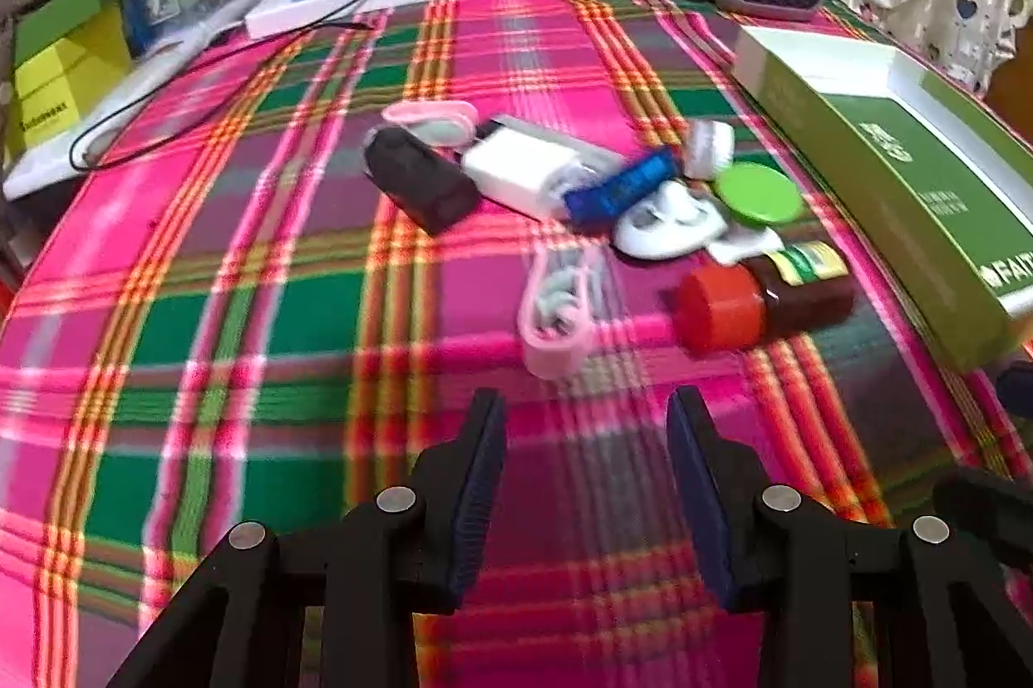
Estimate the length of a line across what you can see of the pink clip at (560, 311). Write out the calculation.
Real span ≈ 2.2 cm
Opposite edges: (519, 311), (591, 312)
Span in the image = sqrt((591 - 519)^2 + (312 - 311)^2) = 72 px
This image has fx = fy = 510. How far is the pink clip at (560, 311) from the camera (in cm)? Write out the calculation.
Distance from the camera = focal length * real span / span in the image = 510 * 2.2 / 72 = 15.6 cm
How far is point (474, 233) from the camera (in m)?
0.203
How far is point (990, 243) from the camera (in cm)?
20.8
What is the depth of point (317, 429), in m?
0.140
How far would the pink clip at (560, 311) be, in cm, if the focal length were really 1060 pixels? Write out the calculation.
Distance from the camera = focal length * real span / span in the image = 1060 * 2.2 / 72 = 32.4 cm
